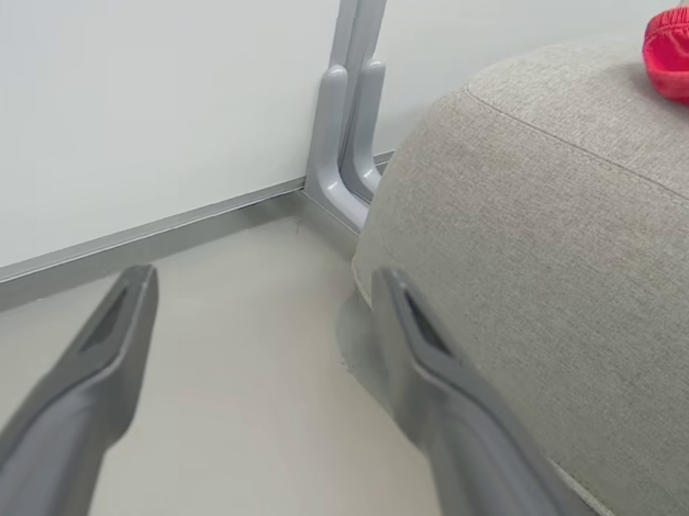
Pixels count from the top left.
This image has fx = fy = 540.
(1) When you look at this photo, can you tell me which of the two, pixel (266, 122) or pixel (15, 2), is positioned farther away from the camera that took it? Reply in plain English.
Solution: It would be pixel (266, 122).
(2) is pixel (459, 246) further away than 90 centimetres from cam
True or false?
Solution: false
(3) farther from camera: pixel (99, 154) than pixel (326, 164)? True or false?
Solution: false
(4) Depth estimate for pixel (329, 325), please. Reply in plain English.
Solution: Depth: 65.7 centimetres.
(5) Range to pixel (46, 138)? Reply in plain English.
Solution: I'd say 46.4 centimetres.
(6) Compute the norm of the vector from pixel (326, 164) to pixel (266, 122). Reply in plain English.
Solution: Around 12.3 centimetres.
